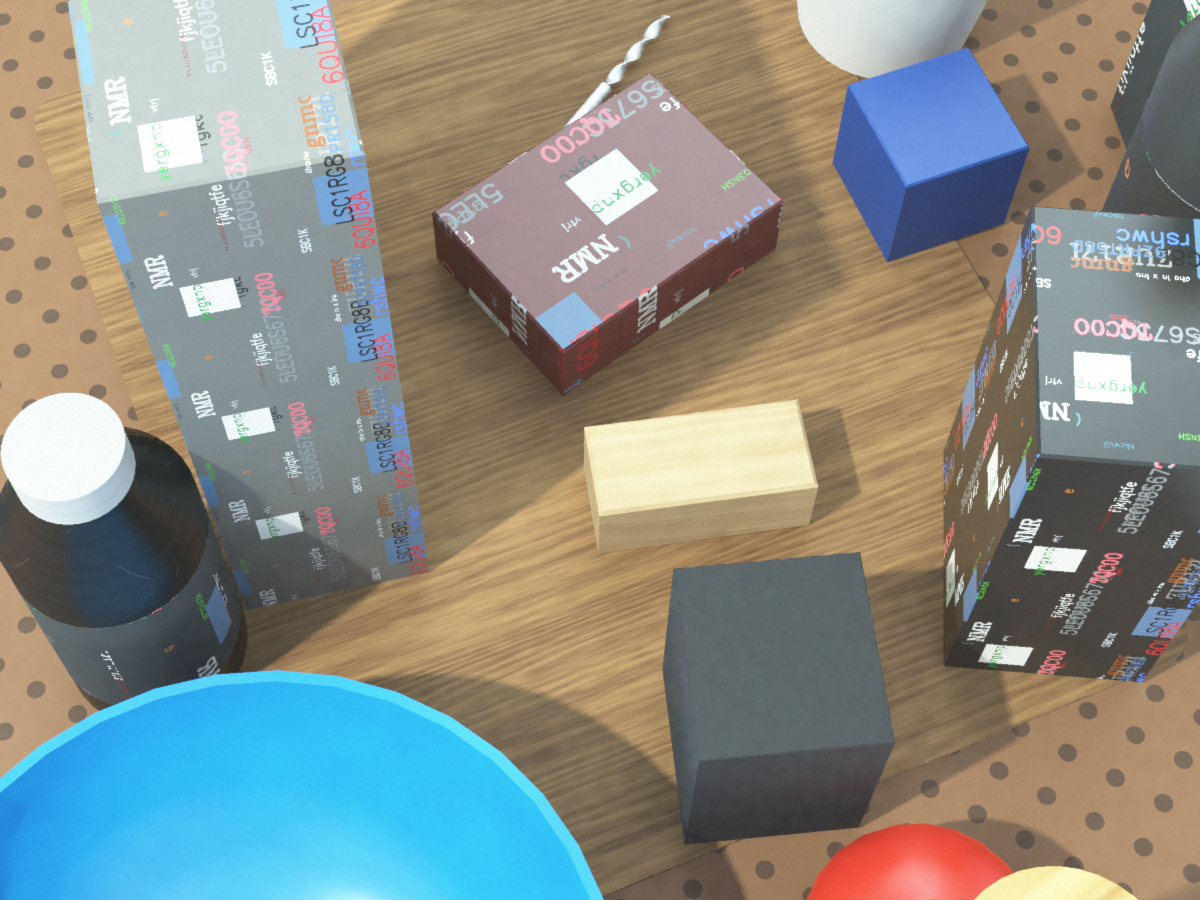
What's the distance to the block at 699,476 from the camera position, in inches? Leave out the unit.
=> 23.1
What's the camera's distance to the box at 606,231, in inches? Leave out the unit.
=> 24.7
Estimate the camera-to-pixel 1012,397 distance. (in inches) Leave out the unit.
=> 20.1
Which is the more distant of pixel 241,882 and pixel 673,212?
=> pixel 673,212
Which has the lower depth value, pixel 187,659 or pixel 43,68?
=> pixel 187,659
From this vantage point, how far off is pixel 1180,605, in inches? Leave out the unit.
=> 21.2
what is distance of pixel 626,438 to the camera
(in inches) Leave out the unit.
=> 23.3
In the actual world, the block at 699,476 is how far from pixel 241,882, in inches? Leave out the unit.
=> 6.9
